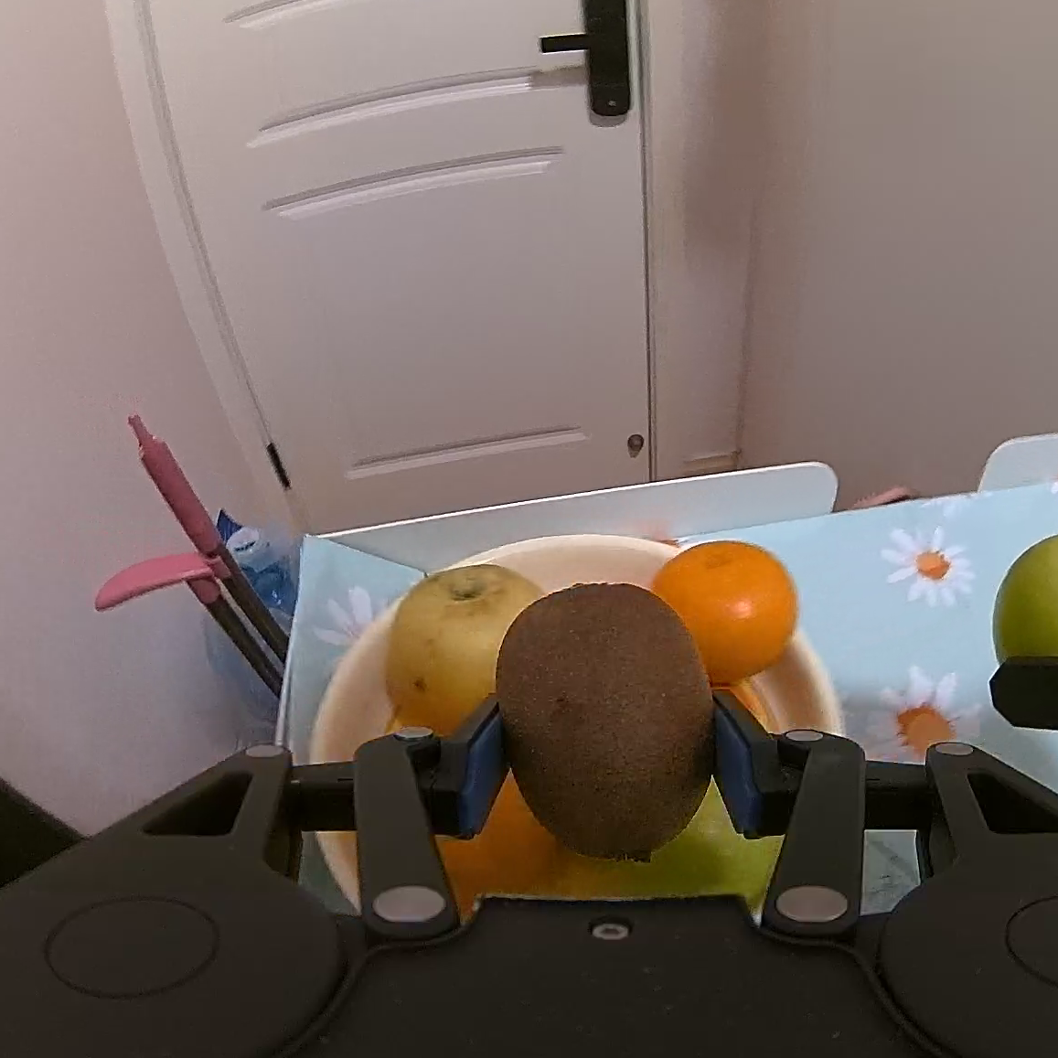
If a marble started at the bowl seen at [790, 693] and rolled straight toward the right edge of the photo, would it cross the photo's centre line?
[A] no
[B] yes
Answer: [A]
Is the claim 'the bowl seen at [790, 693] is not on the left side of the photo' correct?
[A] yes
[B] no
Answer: [A]
